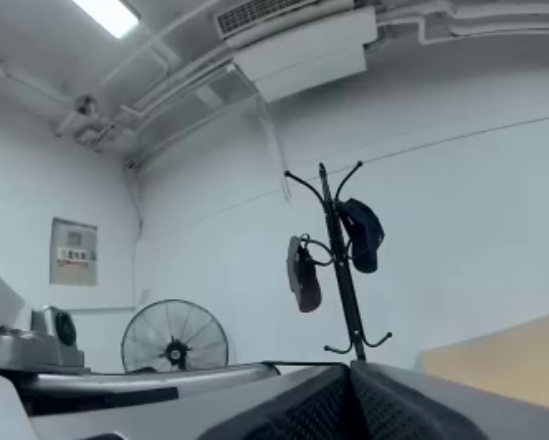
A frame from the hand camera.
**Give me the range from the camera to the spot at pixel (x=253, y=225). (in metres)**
Roughly 2.22 meters

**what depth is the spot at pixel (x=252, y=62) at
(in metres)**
Roughly 1.83 meters

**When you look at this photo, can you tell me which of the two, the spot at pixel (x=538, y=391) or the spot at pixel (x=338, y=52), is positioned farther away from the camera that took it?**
The spot at pixel (x=338, y=52)

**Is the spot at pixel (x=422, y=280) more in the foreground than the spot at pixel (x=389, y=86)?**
Yes

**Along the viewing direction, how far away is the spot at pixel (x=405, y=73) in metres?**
Roughly 1.89 meters

